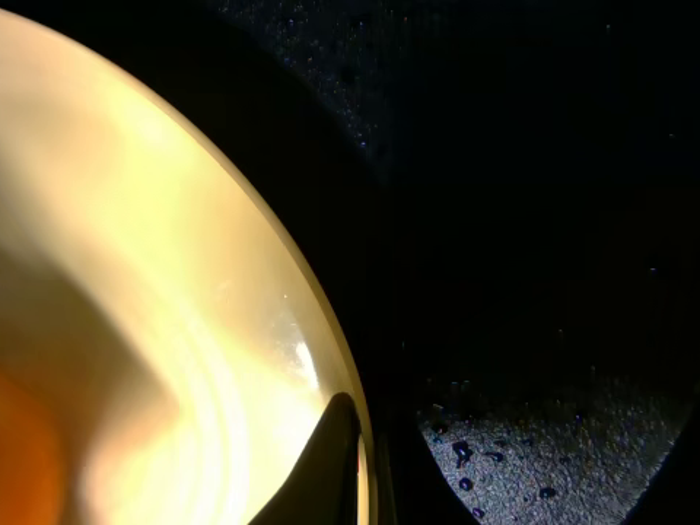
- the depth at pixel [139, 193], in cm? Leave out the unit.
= 10.1
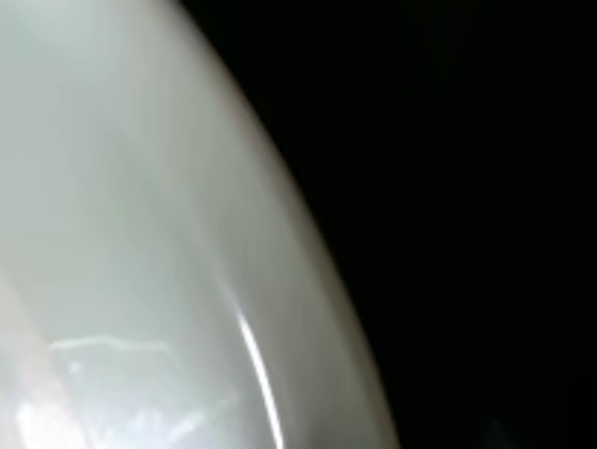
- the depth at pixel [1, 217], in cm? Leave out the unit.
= 9.3
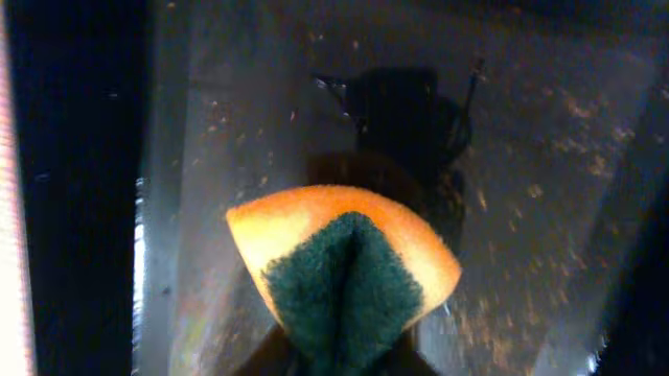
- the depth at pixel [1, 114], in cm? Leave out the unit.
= 8.2
